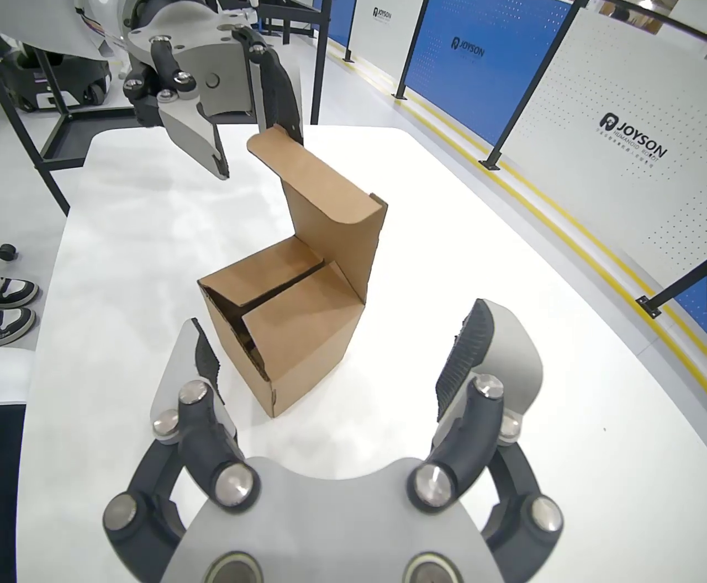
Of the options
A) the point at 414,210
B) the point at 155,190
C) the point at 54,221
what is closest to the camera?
the point at 155,190

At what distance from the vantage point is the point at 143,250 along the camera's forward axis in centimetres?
27.9

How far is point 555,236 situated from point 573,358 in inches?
73.25

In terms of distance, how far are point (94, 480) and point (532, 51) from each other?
8.803 ft

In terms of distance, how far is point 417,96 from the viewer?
267.1 cm

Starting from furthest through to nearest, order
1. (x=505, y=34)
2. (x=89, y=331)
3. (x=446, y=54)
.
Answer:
1. (x=446, y=54)
2. (x=505, y=34)
3. (x=89, y=331)

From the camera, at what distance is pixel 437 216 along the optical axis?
40.8 cm

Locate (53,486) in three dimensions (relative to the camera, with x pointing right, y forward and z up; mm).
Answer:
(-176, 153, -116)

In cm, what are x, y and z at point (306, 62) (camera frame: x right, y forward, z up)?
(-40.2, 294.2, 268.3)

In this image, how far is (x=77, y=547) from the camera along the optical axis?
0.457ft

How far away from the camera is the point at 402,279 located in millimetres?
314

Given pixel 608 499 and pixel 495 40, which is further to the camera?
pixel 495 40

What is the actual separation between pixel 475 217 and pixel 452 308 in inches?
8.31

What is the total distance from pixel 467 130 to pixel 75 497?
302.8 cm

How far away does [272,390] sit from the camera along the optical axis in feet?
0.492

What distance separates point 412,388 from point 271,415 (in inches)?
4.65

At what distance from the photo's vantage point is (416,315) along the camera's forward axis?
0.284m

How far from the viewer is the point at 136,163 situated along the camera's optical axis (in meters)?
0.369

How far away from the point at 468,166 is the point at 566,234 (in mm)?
878

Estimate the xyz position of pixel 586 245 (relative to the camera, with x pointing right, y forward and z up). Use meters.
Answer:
(1.586, 1.659, 0.330)

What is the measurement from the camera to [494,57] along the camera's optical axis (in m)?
1.829

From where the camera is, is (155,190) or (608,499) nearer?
(608,499)

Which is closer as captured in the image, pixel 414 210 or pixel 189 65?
pixel 189 65
